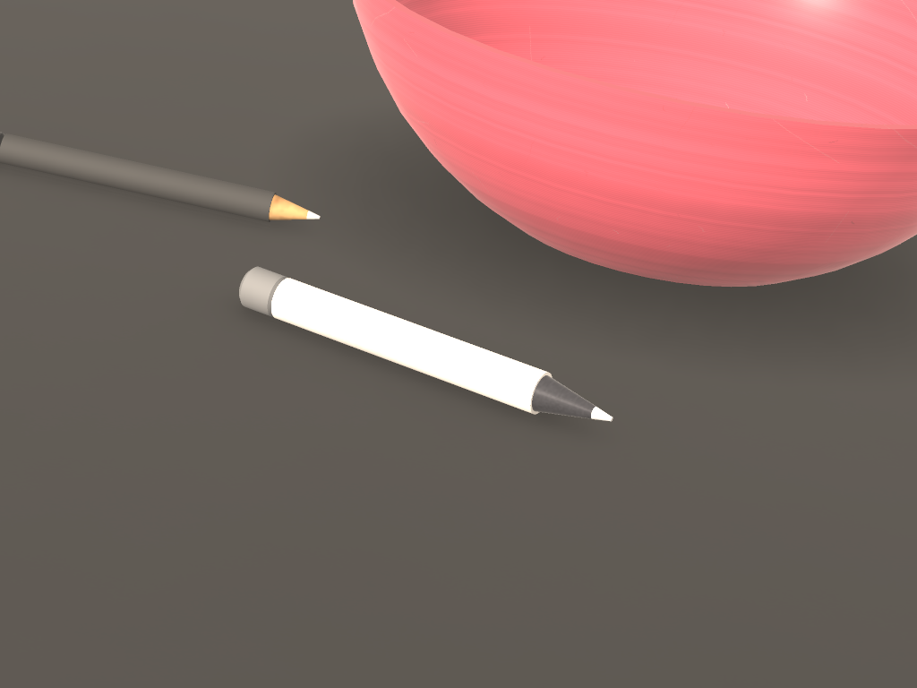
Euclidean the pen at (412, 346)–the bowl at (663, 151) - 0.08 m
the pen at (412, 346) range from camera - 0.68 m
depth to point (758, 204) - 0.72 m
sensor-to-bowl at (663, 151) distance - 0.71 m
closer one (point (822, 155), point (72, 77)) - point (822, 155)
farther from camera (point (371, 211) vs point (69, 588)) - point (371, 211)
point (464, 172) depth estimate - 0.76 m
